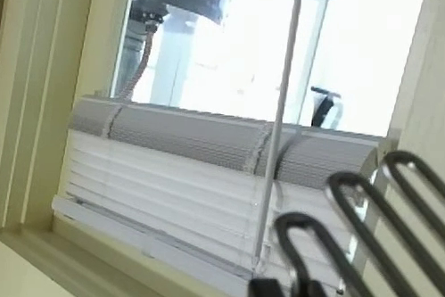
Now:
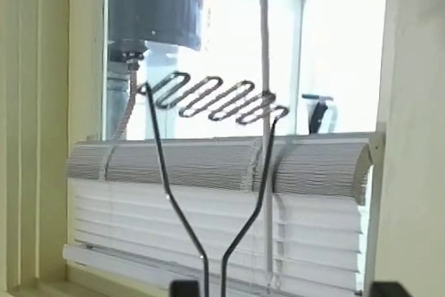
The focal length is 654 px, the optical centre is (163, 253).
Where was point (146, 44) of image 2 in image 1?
[168, 7]
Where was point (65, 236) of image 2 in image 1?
[57, 187]
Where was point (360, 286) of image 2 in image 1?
[343, 286]
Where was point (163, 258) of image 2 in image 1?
[153, 225]
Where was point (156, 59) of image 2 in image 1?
[175, 25]
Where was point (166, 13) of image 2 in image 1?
out of view
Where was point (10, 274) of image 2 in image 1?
out of view
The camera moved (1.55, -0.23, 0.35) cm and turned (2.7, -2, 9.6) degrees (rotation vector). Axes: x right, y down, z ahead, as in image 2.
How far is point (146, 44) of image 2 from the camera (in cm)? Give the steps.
Match in image 1: (168, 7)
Lens distortion: small
Corrected for the turn = (168, 7) rotated by (-2.7, 2, -9.6) degrees = (153, 42)
Parallax in x = 153 − 146 = 7 px, too small to triangulate
Depth ≈ 160.8 cm
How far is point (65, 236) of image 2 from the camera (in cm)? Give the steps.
Match in image 1: (57, 187)
Lens distortion: small
Corrected for the turn = (57, 187) rotated by (-2.7, 2, -9.6) degrees = (74, 235)
Parallax in x = 74 − 65 = 9 px, too small to triangulate
Depth ≈ 130.9 cm
